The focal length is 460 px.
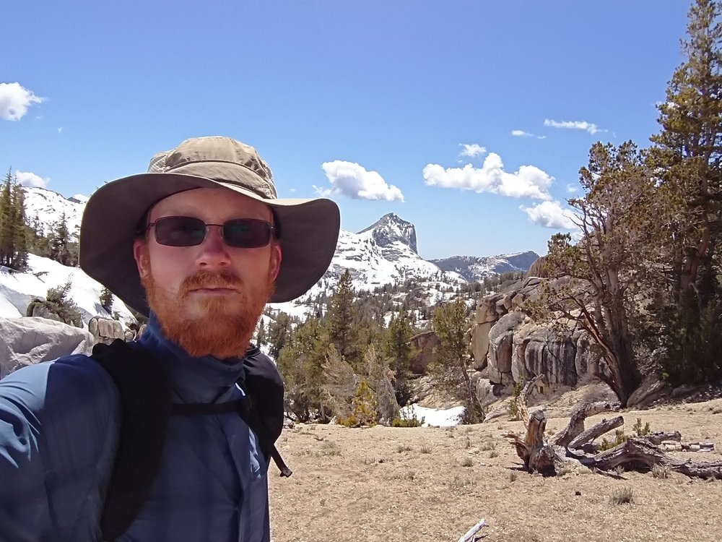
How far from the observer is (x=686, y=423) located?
29.0 feet

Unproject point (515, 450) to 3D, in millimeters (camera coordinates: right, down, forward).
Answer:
(2585, 3008, 7723)

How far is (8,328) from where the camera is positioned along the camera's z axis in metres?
14.6

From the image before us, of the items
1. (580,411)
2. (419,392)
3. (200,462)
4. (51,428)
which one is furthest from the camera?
(419,392)

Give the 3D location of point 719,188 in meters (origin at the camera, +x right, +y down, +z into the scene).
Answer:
(11.93, -2.75, 15.33)

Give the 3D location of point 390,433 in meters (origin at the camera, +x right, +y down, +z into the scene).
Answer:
(0.68, 3.70, 10.48)

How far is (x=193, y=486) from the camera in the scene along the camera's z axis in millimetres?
1063

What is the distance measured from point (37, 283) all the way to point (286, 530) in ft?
140

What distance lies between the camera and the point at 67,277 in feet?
144

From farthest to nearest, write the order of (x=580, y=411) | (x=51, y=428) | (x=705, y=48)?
1. (x=705, y=48)
2. (x=580, y=411)
3. (x=51, y=428)

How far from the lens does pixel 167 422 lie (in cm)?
101

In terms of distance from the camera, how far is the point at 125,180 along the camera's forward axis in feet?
4.17

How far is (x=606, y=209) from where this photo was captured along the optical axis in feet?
43.6

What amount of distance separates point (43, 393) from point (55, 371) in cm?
5

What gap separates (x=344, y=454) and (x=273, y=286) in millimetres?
7595

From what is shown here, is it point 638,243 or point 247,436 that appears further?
point 638,243

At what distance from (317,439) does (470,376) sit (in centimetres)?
2152

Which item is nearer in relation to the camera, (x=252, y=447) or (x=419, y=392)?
(x=252, y=447)

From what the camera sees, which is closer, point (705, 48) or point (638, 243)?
point (638, 243)

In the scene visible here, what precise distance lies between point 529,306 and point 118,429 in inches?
563

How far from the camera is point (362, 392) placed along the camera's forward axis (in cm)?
1761

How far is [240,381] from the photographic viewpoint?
1.55 m

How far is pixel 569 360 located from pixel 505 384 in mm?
6134
